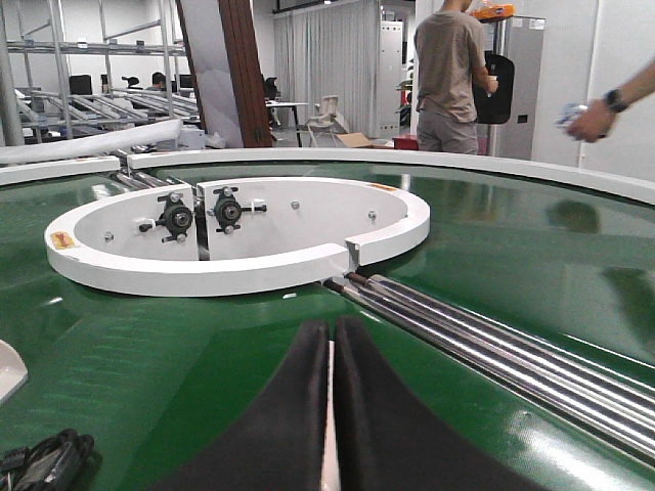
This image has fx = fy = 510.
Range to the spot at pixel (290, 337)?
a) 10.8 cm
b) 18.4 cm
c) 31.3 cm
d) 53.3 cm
d
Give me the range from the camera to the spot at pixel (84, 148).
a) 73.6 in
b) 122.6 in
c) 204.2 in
a
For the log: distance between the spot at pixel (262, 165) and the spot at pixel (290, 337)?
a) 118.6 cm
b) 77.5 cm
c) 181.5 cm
a
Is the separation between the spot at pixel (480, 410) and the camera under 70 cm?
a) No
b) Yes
b
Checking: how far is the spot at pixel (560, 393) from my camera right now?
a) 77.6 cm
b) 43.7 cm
b
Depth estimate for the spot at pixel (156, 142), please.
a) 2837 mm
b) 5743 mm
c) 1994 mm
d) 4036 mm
c
